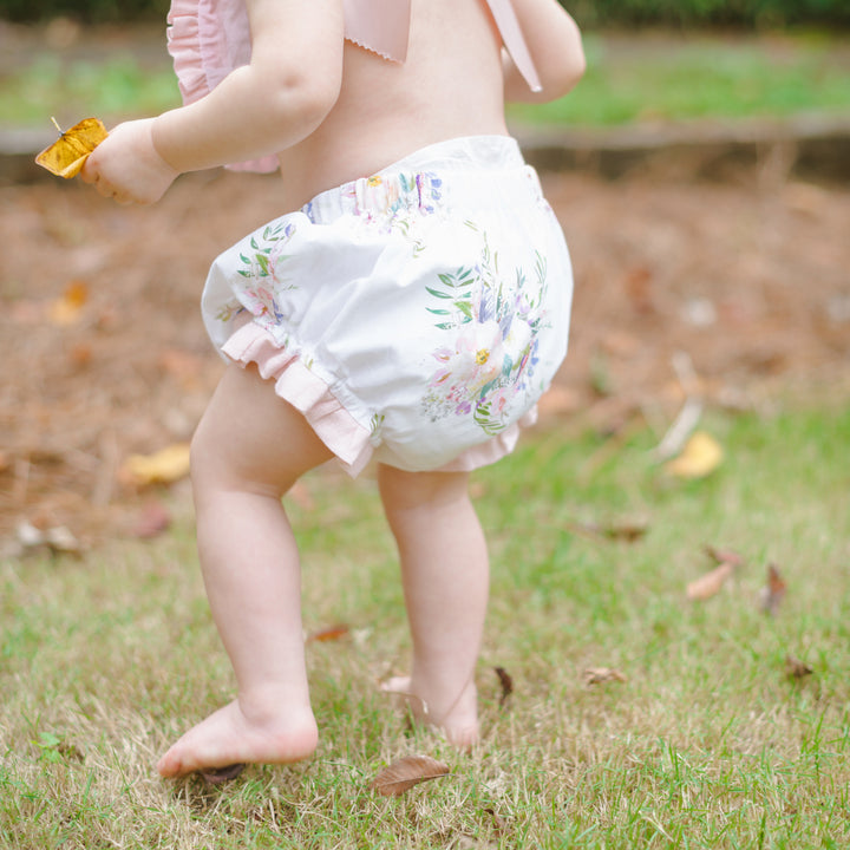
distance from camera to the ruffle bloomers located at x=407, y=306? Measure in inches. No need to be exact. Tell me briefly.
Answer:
Close to 42 inches.
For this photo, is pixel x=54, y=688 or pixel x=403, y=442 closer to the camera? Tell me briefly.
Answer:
Pixel x=403, y=442 is closest.
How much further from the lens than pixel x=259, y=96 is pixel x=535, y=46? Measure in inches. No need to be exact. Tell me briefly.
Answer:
Pixel x=535, y=46 sits 8 inches further back.
